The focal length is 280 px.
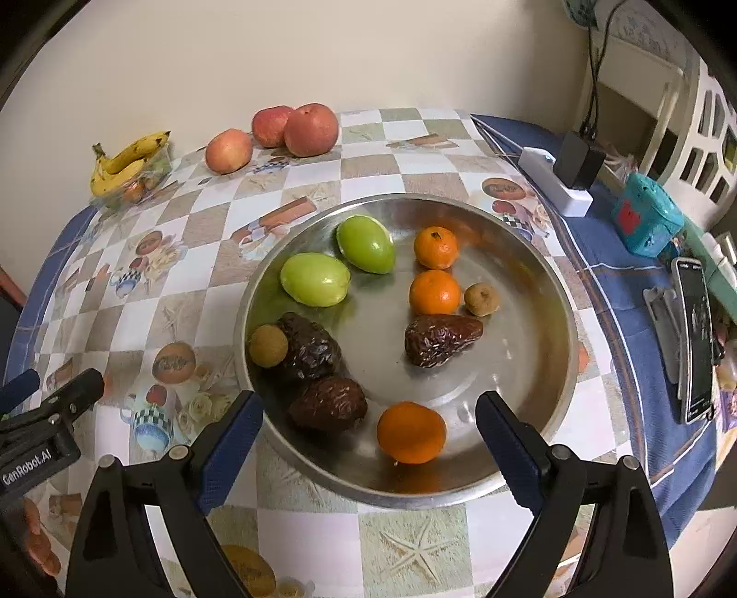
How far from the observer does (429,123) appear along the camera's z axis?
1.197ft

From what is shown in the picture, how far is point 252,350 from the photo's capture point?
0.161 m

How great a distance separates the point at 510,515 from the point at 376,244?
0.212 meters

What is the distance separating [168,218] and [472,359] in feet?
1.297

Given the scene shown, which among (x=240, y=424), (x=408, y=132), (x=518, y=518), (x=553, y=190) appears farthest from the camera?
(x=408, y=132)

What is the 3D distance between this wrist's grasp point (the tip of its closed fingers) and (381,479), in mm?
53

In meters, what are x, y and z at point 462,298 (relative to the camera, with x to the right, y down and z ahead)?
(0.073, -0.014, 0.209)

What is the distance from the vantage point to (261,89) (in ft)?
1.140

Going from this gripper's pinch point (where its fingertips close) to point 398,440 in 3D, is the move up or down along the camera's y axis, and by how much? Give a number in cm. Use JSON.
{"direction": "down", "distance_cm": 2.8}

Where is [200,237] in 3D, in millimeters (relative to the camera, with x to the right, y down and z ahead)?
(-188, -89, 271)

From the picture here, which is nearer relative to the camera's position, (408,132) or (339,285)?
(339,285)

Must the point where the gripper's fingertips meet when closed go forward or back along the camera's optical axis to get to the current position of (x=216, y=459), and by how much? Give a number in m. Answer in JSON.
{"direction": "back", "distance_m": 0.061}

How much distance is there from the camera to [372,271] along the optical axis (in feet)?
0.711

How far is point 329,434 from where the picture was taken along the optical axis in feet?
0.536

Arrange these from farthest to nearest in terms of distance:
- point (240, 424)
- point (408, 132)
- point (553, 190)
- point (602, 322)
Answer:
1. point (408, 132)
2. point (553, 190)
3. point (602, 322)
4. point (240, 424)

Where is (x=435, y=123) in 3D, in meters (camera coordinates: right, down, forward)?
(0.108, -0.307, 0.364)

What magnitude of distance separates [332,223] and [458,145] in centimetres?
25.6

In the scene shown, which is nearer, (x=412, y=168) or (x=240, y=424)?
(x=240, y=424)

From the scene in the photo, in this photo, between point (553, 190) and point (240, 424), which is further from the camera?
point (553, 190)

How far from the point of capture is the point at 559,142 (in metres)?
0.371

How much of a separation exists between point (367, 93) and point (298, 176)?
0.822 ft

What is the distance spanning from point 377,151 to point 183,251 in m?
0.270

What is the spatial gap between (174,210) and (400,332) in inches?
13.62

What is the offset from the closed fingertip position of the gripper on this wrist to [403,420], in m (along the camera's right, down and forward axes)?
(0.018, 0.018, 0.011)

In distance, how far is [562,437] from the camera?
149 mm

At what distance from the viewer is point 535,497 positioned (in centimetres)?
5.6

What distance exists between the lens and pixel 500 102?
1.243 ft
